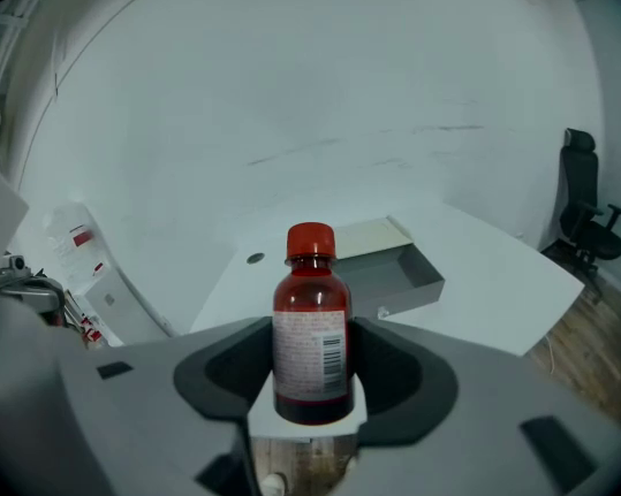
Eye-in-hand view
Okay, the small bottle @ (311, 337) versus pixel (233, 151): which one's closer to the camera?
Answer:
The small bottle @ (311, 337)
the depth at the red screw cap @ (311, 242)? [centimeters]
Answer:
Approx. 9.5 centimeters
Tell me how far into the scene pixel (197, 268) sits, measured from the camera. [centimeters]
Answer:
Approx. 72.2 centimeters
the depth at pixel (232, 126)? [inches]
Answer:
Approx. 17.9 inches
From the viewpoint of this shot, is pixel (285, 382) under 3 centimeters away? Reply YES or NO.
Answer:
NO
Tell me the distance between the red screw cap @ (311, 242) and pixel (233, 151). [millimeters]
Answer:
Approx. 567 millimeters
